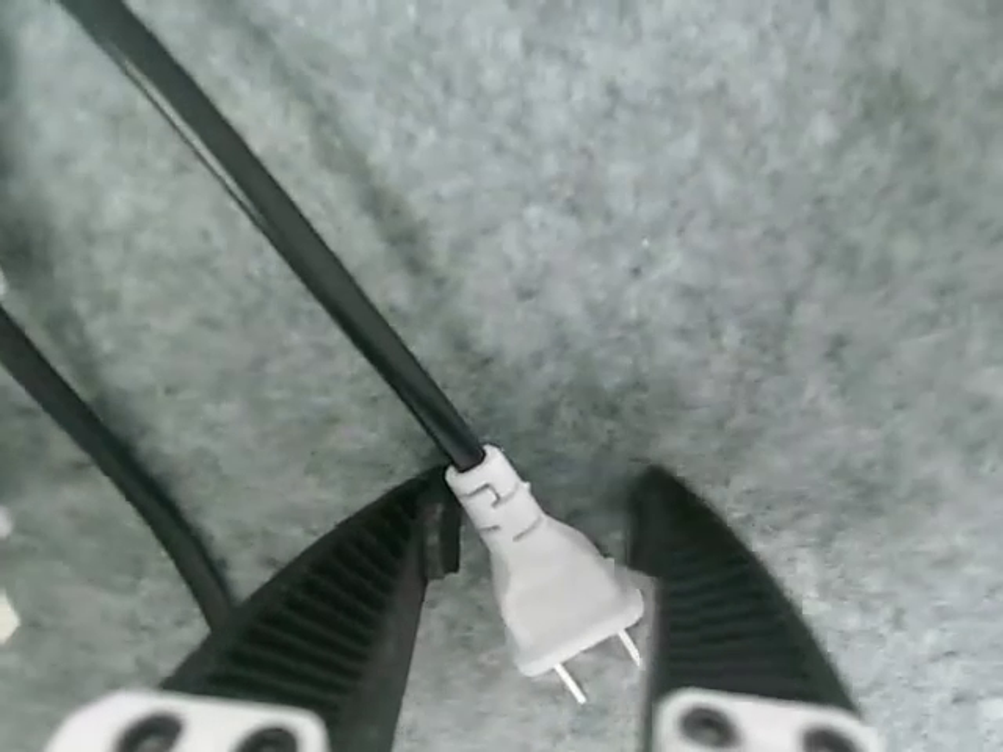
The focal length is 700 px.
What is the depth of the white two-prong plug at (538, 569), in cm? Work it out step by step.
Physical size ≈ 3.4 cm
Edge pixels: (470, 470), (590, 646)
Apparent size = √((590 - 470)² + (646 - 470)²) = 213 px
Depth = focal length × physical size / apparent size = 700 × 3.4 / 213 = 11.2 cm
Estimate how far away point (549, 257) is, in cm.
10.7
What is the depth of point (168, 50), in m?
0.09
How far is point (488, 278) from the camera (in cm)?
10.7
